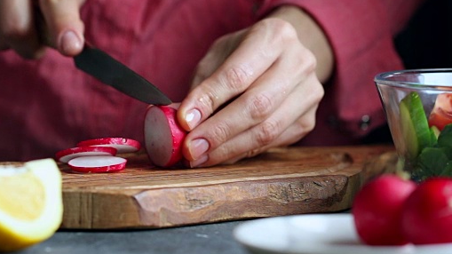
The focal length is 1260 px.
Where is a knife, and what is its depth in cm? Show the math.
Location: (108, 70)
Edges: (34, 19), (169, 104)
Apparent size = √((169 - 34)² + (104 - 19)²) = 160 px
Physical size ≈ 11.5 cm
Distance = focal length · physical size / apparent size = 1260 · 11.5 / 160 = 90.6 cm
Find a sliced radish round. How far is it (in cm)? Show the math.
Location: (114, 144)
Edges: (77, 143), (139, 146)
Apparent size = √((139 - 77)² + (146 - 143)²) = 62 px
Physical size ≈ 4.4 cm
Distance = focal length · physical size / apparent size = 1260 · 4.4 / 62 = 89.4 cm
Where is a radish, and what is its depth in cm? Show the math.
Location: (382, 210)
Edges: (372, 244), (392, 175)
Apparent size = √((392 - 372)² + (244 - 175)²) = 72 px
Physical size ≈ 3.9 cm
Distance = focal length · physical size / apparent size = 1260 · 3.9 / 72 = 68.2 cm
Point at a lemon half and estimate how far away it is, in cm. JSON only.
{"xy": [3, 204], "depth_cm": 69.2}
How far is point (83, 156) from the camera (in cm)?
88.6
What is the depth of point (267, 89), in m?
0.90
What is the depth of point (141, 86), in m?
0.90
